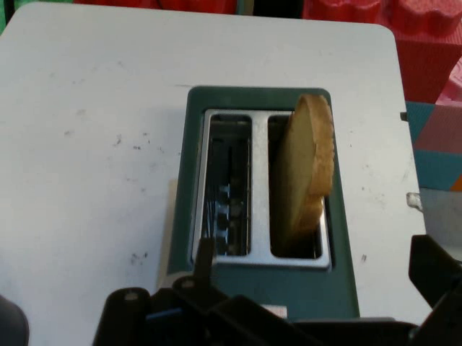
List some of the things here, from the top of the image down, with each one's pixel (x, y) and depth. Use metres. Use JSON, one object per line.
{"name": "red plastic block", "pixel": [427, 33], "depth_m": 0.831}
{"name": "bread slice", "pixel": [302, 171], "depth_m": 0.304}

